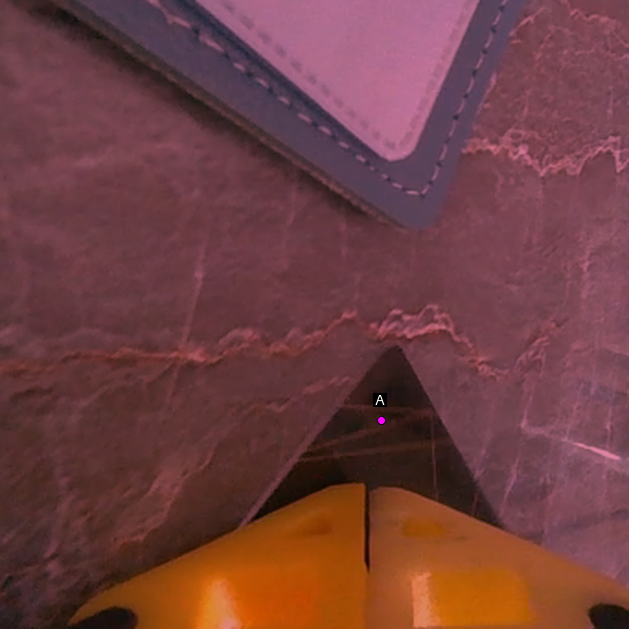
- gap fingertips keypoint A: 1.4 cm.
